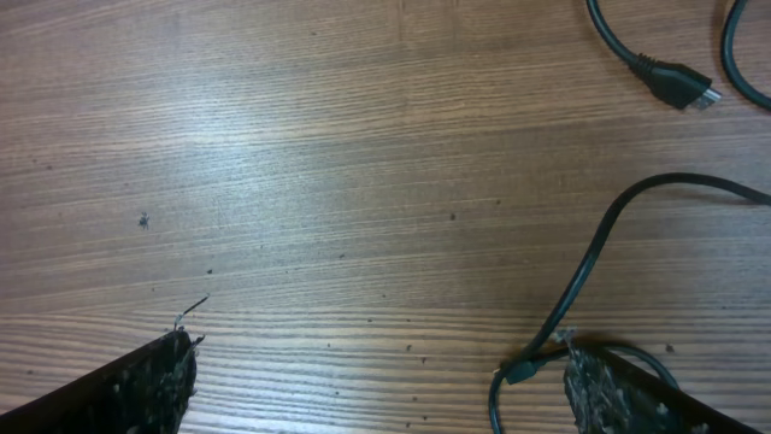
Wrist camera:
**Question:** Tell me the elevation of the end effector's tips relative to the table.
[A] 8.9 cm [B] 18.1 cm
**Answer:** [B] 18.1 cm

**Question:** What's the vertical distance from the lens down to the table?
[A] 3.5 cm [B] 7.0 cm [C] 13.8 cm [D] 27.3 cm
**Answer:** [D] 27.3 cm

